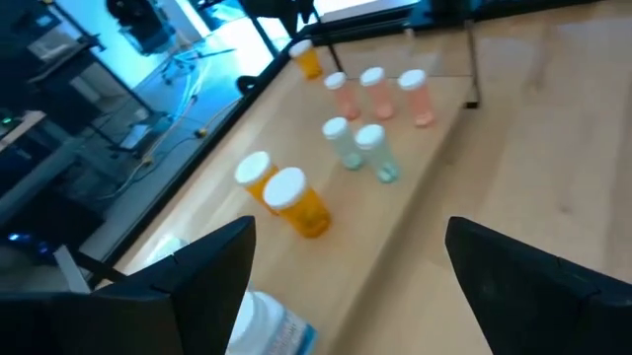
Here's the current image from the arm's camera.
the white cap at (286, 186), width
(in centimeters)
4.4
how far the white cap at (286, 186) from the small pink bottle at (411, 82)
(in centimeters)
16.6
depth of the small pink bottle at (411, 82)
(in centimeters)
32.5
